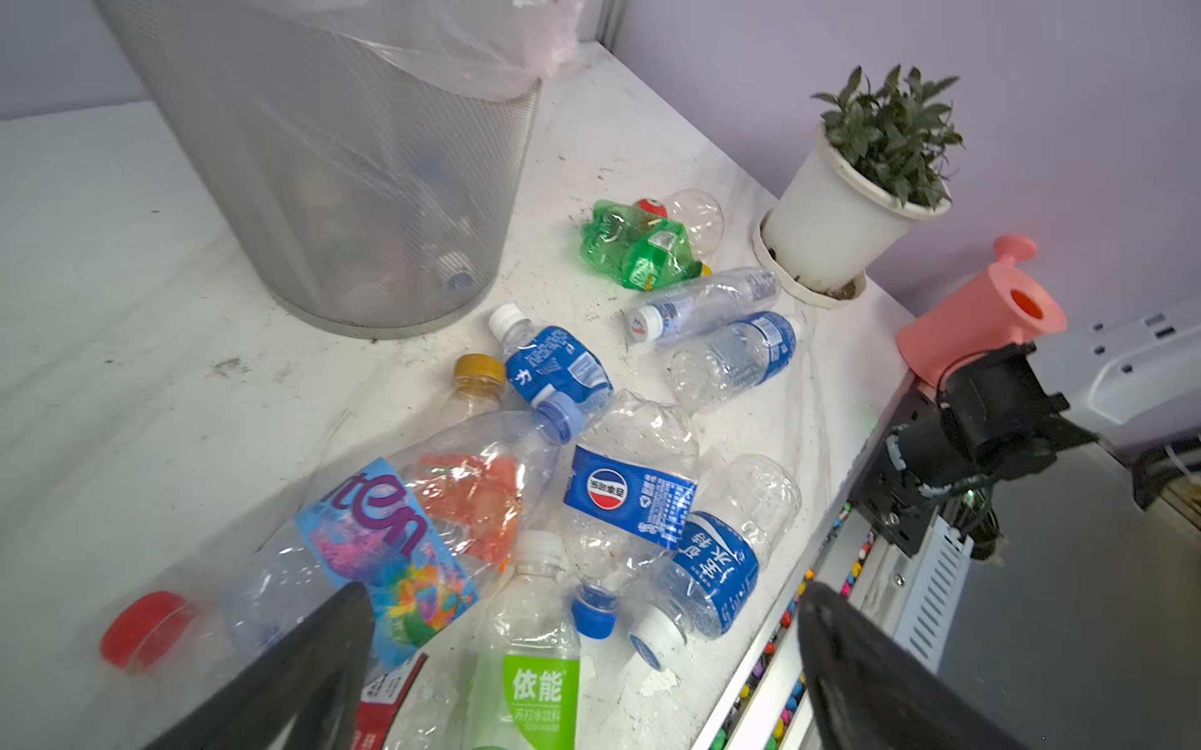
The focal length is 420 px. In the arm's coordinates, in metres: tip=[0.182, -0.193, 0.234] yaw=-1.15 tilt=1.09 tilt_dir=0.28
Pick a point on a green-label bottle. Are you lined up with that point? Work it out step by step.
Green-label bottle: at (537, 682)
Going straight down, the gripper lands at: (506, 653)
Gap right in the picture: about 0.018 m
Gap up in the picture: about -0.012 m
Picture right, in the arm's axes = (cos(yaw), sin(yaw)) = (cos(-1.15), sin(-1.15)) = (0.408, -0.913)
Picture up, in the arm's axes = (-sin(yaw), cos(yaw)) = (0.913, 0.408)
Move = gap right * picture right + gap up * picture up = 0.018 * (0.408, -0.913) + (-0.012) * (0.913, 0.408) = (-0.004, -0.021) m
New position = tip + move = (0.182, -0.193) + (-0.004, -0.021) = (0.178, -0.214) m
Distance to move = sqrt((-0.004)^2 + (-0.021)^2) = 0.021 m
Lined up (within 0.02 m)? 0.021 >= 0.02, so no
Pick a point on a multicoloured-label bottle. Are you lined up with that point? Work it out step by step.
Multicoloured-label bottle: at (383, 539)
Going straight down, the gripper lands at: (506, 653)
Gap right in the picture: about -0.069 m
Gap up in the picture: about 0.043 m
Picture right, in the arm's axes = (cos(yaw), sin(yaw)) = (cos(-1.15), sin(-1.15)) = (0.408, -0.913)
Picture up, in the arm's axes = (-sin(yaw), cos(yaw)) = (0.913, 0.408)
Move = gap right * picture right + gap up * picture up = -0.069 * (0.408, -0.913) + 0.043 * (0.913, 0.408) = (0.011, 0.081) m
New position = tip + move = (0.182, -0.193) + (0.011, 0.081) = (0.193, -0.112) m
Distance to move = sqrt(0.011^2 + 0.081^2) = 0.082 m
Lined up (within 0.02 m)? 0.082 >= 0.02, so no
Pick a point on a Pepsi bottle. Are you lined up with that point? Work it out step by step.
Pepsi bottle: at (627, 497)
Going straight down, the gripper lands at: (506, 653)
Gap right in the picture: about 0.072 m
Gap up in the picture: about 0.083 m
Picture right, in the arm's axes = (cos(yaw), sin(yaw)) = (cos(-1.15), sin(-1.15)) = (0.408, -0.913)
Picture up, in the arm's axes = (-sin(yaw), cos(yaw)) = (0.913, 0.408)
Move = gap right * picture right + gap up * picture up = 0.072 * (0.408, -0.913) + 0.083 * (0.913, 0.408) = (0.105, -0.032) m
New position = tip + move = (0.182, -0.193) + (0.105, -0.032) = (0.287, -0.225) m
Distance to move = sqrt(0.105^2 + (-0.032)^2) = 0.110 m
Lined up (within 0.02 m)? 0.110 >= 0.02, so no
